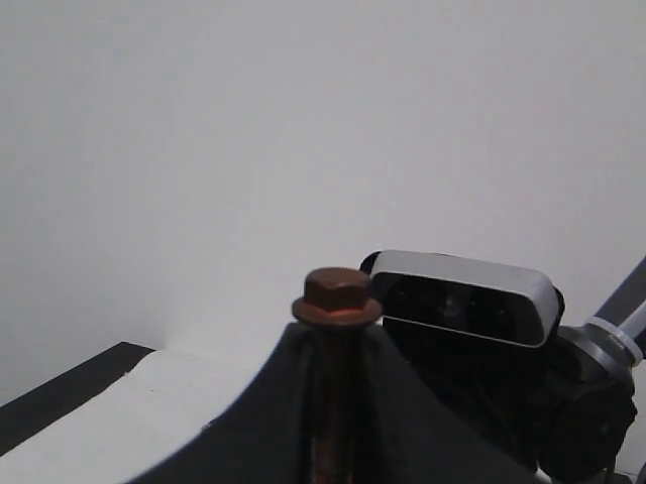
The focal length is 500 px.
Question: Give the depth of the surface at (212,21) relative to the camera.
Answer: 668 mm

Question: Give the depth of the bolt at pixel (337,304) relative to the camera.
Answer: 105 mm

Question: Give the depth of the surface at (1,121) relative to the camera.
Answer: 771 mm

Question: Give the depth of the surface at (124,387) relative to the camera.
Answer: 686 mm

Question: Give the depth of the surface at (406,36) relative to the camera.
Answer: 619 mm

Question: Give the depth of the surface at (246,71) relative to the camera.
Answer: 673 mm

